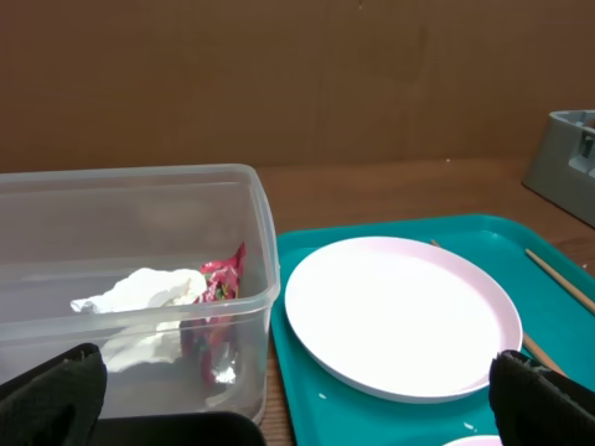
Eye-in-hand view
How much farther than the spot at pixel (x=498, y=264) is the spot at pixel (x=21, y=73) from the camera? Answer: About 9.7 centimeters
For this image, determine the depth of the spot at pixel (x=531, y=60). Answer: About 61.3 centimeters
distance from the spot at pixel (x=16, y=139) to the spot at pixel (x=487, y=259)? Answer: About 61.6 centimeters
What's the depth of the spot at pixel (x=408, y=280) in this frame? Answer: About 37.7 centimeters
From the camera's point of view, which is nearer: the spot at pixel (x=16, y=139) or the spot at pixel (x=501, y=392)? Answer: The spot at pixel (x=501, y=392)
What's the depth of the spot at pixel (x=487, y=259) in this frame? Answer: About 41.7 centimeters
